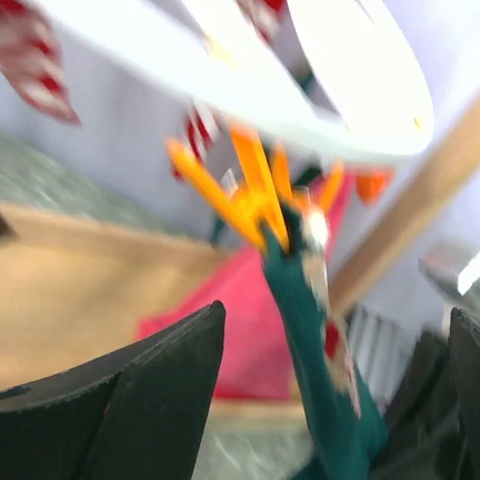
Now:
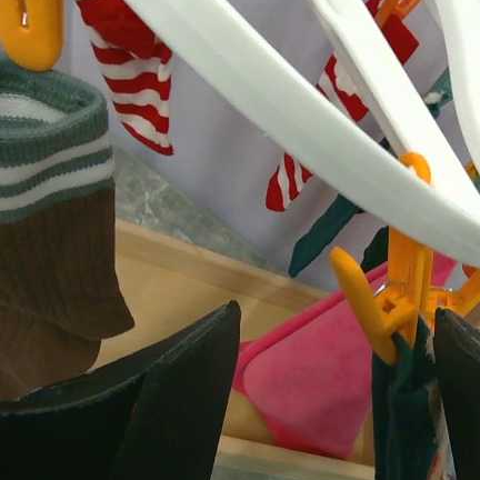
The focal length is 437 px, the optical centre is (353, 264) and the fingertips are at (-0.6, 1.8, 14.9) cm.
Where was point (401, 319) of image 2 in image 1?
[262, 209]
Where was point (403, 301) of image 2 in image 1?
[257, 191]
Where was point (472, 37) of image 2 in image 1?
out of view
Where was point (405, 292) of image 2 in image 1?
[255, 183]
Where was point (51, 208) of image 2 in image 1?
out of view
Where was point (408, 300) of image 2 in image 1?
[261, 189]
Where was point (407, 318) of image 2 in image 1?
[268, 207]
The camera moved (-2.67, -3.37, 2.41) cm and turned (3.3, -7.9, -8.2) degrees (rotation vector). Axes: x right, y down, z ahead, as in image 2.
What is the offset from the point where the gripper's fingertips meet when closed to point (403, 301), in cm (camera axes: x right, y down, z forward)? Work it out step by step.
Same point in image 1: (257, 191)
Lens distortion: small
With the camera's turn undone = (257, 191) rotated by (-3.3, 7.9, 8.2) degrees = (328, 209)
Shift in y = 209 - 301 = -92 px
Pixels from centre = 209 - 264 = -55 px
Depth = (focal length * move down - pixels from centre * move ahead) / shift = (437 * (-3.37) - (-55) * 2.41) / (-92) = (-1472.69 - (-132.55)) / (-92) = -1340.14 / (-92) = 14.6 cm
Right of the camera = (x - centre x) * depth / focal length = (403 - 353) * 14.6 / 437 = 1.7 cm
Down from the camera = (y - centre y) * depth / focal length = (301 - 264) * 14.6 / 437 = 1.2 cm
From the fingertips = (right, down, depth) - fingertips = (1.7, 1.2, 14.6) - (-0.6, 1.8, 14.9) = (2.3, -0.6, -0.3) cm
Would closing now pinch that exact spot? maybe
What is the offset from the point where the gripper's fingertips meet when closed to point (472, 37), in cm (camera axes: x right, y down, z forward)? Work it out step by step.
Same point in image 1: out of view, so can't triangulate
Depth ~ 18.5 cm
Right of the camera = (x - centre x) * depth / focal length = (472 - 353) * 18.5 / 437 = 5.0 cm
Down from the camera = (y - centre y) * depth / focal length = (37 - 264) * 18.5 / 437 = -9.6 cm
From the fingertips = (right, down, depth) - fingertips = (5.0, -9.6, 18.5) - (-0.6, 1.8, 14.9) = (5.6, -11.4, 3.6) cm
Would closing now pinch that exact spot? no
